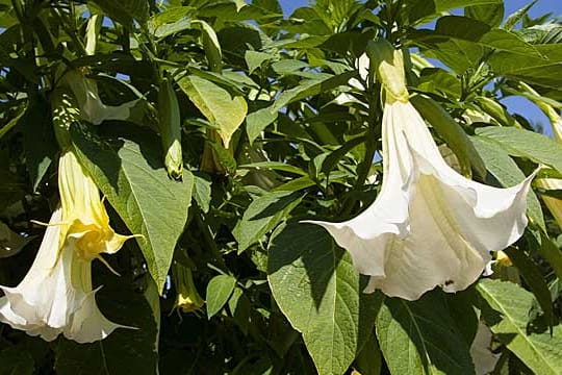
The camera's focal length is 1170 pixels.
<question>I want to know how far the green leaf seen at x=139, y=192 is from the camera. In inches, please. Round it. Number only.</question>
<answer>49</answer>
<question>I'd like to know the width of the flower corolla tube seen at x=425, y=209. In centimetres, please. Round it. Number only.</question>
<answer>21</answer>
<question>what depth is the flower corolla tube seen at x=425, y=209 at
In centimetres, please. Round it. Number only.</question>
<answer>118</answer>
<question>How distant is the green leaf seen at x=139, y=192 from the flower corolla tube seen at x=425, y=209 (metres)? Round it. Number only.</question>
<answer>0.30</answer>
